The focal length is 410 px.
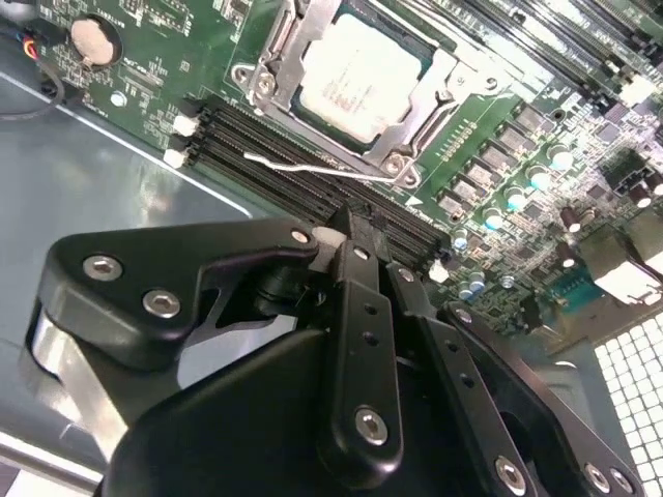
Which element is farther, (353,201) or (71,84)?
(71,84)

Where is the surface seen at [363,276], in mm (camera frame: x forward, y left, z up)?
(107, -9, -8)

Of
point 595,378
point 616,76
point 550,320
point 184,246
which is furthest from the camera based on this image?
point 550,320

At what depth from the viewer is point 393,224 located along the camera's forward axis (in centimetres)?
22.1

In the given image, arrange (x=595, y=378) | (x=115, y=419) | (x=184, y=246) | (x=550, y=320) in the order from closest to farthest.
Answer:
(x=115, y=419) → (x=184, y=246) → (x=595, y=378) → (x=550, y=320)

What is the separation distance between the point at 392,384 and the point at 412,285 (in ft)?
0.169

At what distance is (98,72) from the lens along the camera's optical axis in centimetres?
20.1

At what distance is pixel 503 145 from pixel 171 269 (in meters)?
0.159

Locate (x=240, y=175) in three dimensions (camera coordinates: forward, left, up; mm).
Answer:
(220, 47, 38)

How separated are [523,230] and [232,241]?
0.168m

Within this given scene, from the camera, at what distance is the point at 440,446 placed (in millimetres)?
74

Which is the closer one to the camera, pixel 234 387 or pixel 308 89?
pixel 234 387

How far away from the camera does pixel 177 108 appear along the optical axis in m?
0.205

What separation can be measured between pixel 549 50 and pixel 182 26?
15.2 cm

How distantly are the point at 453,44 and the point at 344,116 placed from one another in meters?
0.052

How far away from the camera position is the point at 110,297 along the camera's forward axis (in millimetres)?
65

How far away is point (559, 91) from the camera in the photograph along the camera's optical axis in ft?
0.543

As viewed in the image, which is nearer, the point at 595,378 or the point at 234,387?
the point at 234,387

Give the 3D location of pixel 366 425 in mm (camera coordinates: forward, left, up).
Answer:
(63, -6, -27)

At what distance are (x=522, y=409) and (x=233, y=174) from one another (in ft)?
0.579

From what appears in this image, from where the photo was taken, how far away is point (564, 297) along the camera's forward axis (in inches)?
8.81

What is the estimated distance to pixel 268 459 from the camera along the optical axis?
0.058 meters

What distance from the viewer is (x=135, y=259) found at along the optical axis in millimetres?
75
